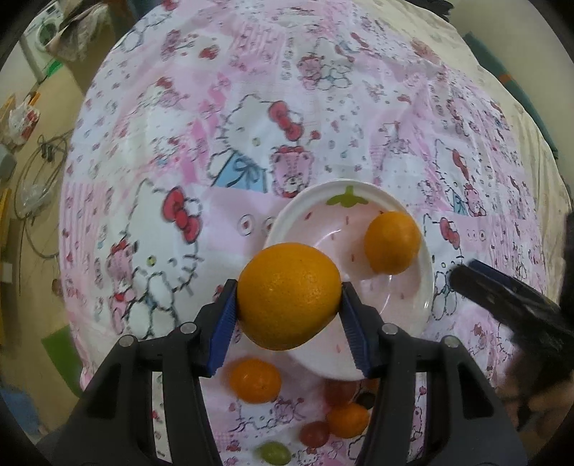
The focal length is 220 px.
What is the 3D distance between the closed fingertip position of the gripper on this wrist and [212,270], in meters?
0.078

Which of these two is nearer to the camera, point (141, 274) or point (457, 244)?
point (141, 274)

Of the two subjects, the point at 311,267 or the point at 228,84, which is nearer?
the point at 311,267

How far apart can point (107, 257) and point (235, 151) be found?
163mm

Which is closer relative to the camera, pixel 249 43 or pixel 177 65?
pixel 177 65

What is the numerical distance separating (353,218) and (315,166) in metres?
0.068

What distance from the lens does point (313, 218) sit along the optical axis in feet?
0.693

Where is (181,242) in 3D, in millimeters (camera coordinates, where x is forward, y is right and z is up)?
(165, -87, -10)

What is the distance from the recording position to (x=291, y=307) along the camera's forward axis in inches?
3.61

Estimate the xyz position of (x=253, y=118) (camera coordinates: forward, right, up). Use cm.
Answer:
(22.4, -3.9, 12.6)

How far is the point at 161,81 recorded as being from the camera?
0.190 metres

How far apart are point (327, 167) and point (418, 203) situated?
133 mm

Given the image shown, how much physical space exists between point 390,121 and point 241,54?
23.7 cm

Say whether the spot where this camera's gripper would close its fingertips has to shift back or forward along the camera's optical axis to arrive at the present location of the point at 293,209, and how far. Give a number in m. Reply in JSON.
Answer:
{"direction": "forward", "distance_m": 0.066}

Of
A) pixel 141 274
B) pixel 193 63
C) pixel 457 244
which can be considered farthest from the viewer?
pixel 457 244

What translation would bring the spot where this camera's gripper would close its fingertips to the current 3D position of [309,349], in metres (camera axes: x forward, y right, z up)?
(0.040, 0.019, -0.068)

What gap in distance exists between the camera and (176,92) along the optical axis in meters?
0.196

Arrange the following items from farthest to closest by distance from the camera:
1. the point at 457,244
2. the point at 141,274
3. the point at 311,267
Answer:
1. the point at 457,244
2. the point at 141,274
3. the point at 311,267

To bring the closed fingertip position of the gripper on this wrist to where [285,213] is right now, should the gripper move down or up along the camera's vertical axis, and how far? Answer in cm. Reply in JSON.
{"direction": "up", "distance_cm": 4.9}

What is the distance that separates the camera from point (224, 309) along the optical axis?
8.6 centimetres

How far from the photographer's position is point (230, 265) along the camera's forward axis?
18.3cm

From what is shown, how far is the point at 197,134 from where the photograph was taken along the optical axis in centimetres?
19.4

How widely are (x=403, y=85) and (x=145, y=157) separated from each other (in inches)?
16.99

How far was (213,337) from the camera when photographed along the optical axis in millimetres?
70

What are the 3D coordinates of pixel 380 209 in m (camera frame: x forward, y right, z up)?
(0.230, 0.102, 0.023)

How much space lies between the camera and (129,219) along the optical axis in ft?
0.510

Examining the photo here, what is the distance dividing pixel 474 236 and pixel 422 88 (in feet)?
1.008
